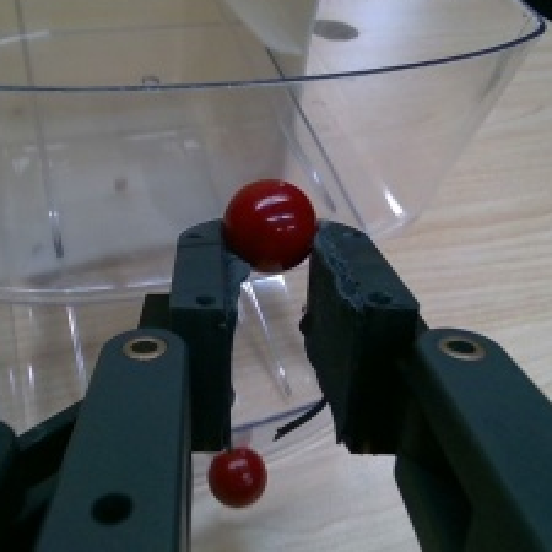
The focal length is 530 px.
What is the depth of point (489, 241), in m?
0.289
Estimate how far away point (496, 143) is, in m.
0.364
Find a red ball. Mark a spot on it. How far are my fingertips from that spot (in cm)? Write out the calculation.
Where the fingertips would meet: pixel (263, 267), depth ≈ 11.2 cm
Red ball: pixel (268, 224), depth ≈ 10.2 cm
Forward = object depth − fingertip depth = 10.2 − 11.2 = -1.0 cm
Right of the fingertips ≈ 0.0 cm
Down from the fingertips ≈ -0.8 cm
Total distance = √(forward² + right² + down²) = √((-1.0)² + 0.0² + (-0.8)²) = 1.3 cm
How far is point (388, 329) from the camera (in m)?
0.078
